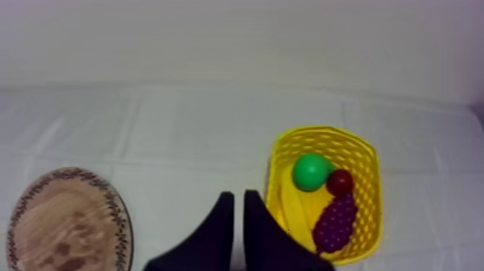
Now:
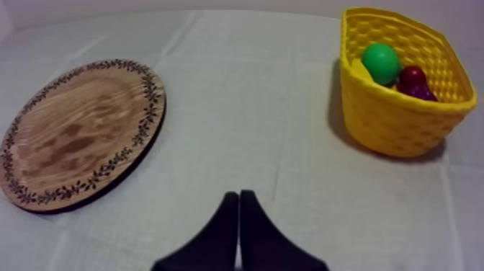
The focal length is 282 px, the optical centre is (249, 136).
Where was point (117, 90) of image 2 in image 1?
[87, 207]
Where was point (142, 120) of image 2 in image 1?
[118, 246]
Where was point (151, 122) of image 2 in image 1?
[125, 249]
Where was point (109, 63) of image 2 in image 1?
[71, 173]
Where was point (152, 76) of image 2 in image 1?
[113, 195]
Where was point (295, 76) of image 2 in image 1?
[234, 184]
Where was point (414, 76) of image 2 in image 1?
[341, 184]
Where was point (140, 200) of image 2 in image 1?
out of view
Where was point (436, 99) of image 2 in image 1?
[357, 209]
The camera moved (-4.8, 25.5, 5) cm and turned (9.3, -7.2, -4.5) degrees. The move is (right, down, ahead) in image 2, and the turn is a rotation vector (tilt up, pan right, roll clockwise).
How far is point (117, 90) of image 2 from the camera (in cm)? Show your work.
Same point in image 1: (87, 207)
Lens distortion: too large to triangulate
Estimated depth ≈ 40.2 cm
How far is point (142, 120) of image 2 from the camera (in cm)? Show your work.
Same point in image 1: (118, 246)
Lens distortion: too large to triangulate
Estimated depth ≈ 34.9 cm
